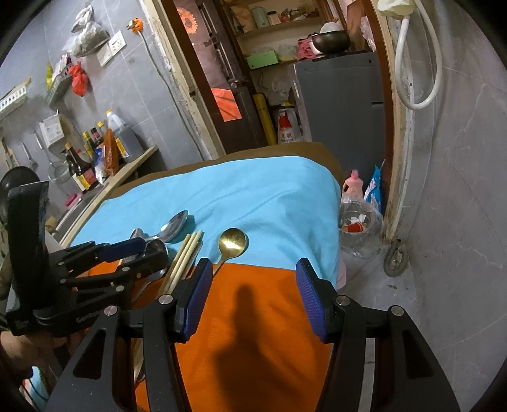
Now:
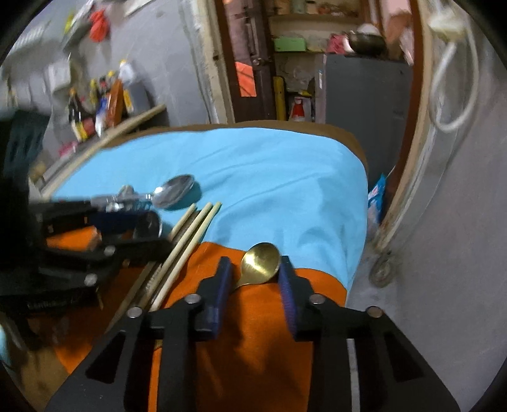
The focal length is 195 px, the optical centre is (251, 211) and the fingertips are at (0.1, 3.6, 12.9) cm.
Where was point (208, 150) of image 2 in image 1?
[195, 188]
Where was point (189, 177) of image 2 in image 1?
[183, 212]
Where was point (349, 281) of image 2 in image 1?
[327, 276]
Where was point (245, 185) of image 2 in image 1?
[227, 214]
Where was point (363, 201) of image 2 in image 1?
[331, 204]
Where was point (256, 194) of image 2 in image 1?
[236, 219]
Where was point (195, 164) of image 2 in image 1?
[187, 202]
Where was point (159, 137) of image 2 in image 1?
[155, 183]
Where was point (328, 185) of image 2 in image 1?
[290, 200]
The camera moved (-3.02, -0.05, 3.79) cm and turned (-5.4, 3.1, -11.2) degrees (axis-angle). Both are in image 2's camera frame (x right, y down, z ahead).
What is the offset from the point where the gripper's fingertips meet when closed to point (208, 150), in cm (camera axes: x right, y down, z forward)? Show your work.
Match in image 1: (195, 188)
Lens distortion: small
Corrected for the turn = (195, 188) rotated by (5.4, -3.1, 11.2) degrees = (190, 157)
Shift in x = 190 - 208 = -18 px
Pixels from centre = 190 - 251 = -61 px
Depth = (focal length * move right - pixels from centre * move ahead) / shift = (195 * (-3.02) - (-61) * 3.79) / (-18) = (-588.9 - (-231.19)) / (-18) = -357.71 / (-18) = 19.9 cm
Right of the camera: about -4.7 cm
Down from the camera: about -6.6 cm
Offset = (right, down, depth) - fingertips = (-4.7, -6.6, 19.9) - (0.1, 3.6, 12.9) = (-4.8, -10.2, 7.0) cm
Between the fingers? no
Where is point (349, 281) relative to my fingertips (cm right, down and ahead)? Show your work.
Match in image 1: (327, 276)
Lens distortion: too large to triangulate
Depth by eye: about 13.6 cm
Right of the camera: about 8.0 cm
Down from the camera: about 5.7 cm
Offset = (right, down, depth) - fingertips = (8.0, 5.7, 13.6) - (0.1, 3.6, 12.9) = (7.9, 2.1, 0.7) cm
Between the fingers? no
